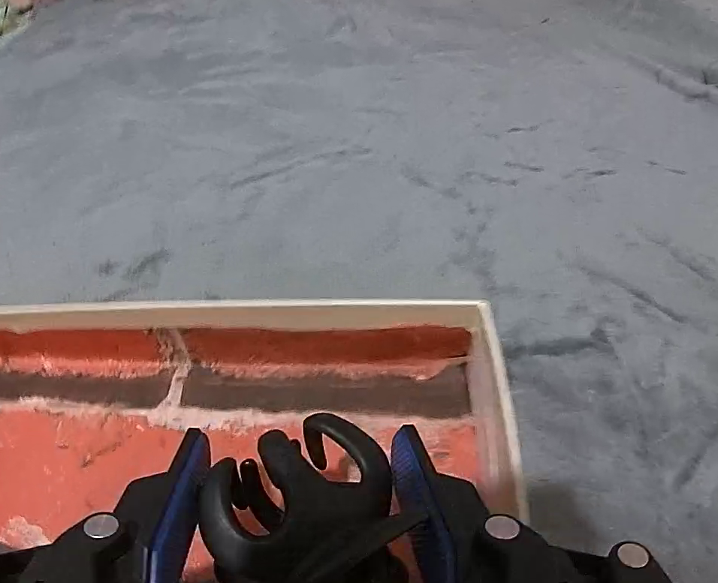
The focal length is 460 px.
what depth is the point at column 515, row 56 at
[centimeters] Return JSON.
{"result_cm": 41.1}
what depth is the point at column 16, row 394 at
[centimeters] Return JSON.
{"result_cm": 16.8}
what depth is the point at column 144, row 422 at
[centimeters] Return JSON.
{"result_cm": 16.2}
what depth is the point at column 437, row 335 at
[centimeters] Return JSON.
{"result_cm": 16.7}
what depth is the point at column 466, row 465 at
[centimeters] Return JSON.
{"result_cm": 15.0}
